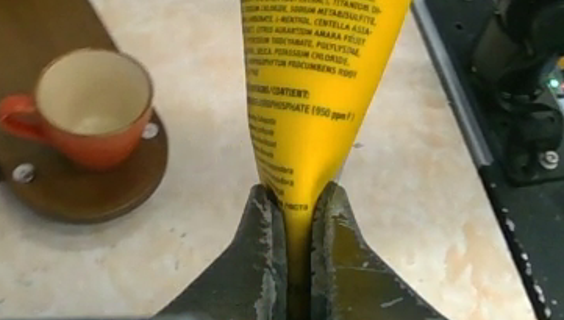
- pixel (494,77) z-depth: 50.1 cm
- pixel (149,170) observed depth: 42.0 cm
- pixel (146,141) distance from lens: 43.0 cm
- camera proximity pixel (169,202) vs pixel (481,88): Pixel (169,202)
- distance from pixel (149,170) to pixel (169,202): 3.1 cm
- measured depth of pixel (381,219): 45.8 cm
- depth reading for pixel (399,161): 48.6 cm
